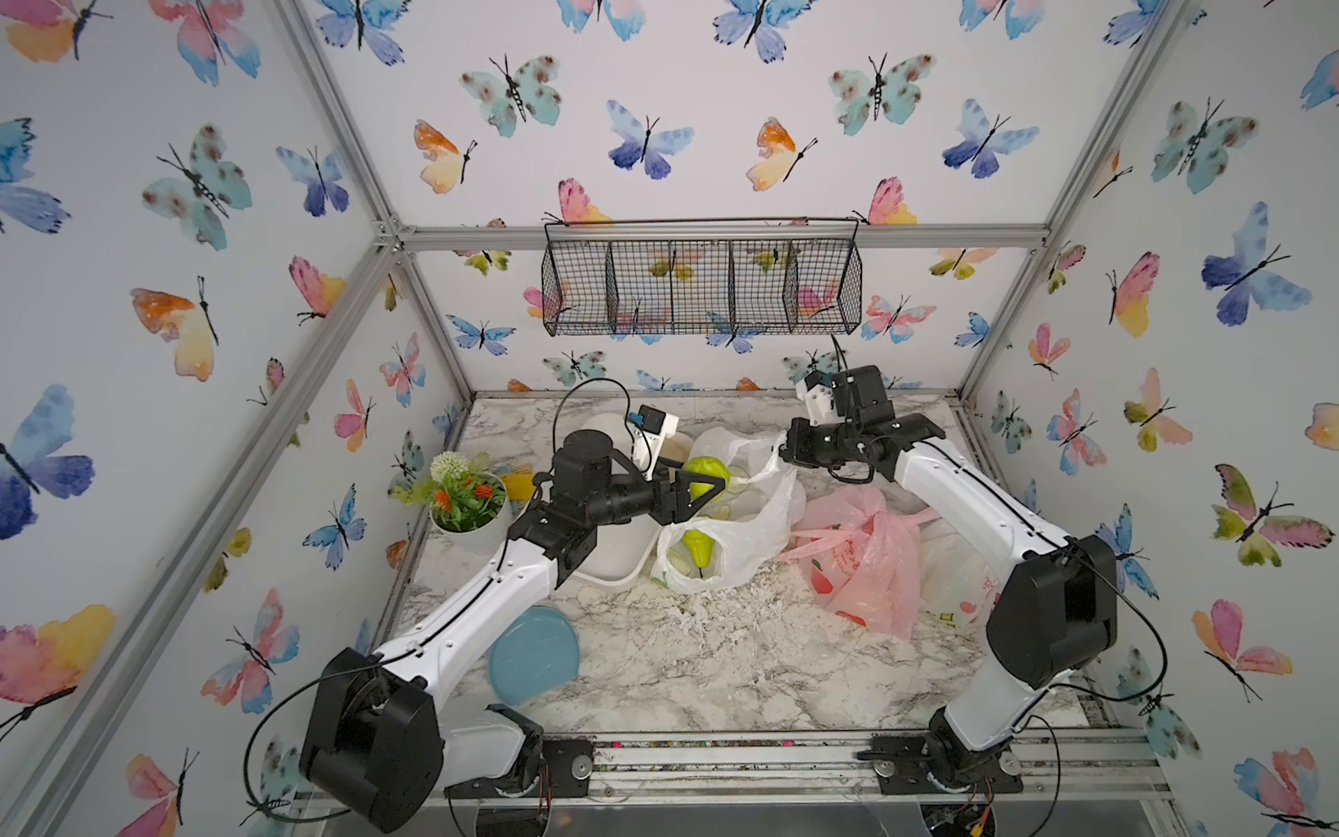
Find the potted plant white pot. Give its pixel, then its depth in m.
(468, 504), 0.854 m
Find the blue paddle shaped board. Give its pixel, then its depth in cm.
(552, 649), 86.2 cm
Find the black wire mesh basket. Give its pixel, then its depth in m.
(587, 279), 1.001 m
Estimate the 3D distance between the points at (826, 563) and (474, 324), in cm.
86.2
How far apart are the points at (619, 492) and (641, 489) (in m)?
0.029
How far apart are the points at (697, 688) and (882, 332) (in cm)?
81.6
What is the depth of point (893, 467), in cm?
62.4
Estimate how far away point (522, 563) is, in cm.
54.1
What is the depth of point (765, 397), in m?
1.237
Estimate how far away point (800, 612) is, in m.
0.905
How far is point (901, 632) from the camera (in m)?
0.845
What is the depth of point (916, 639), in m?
0.874
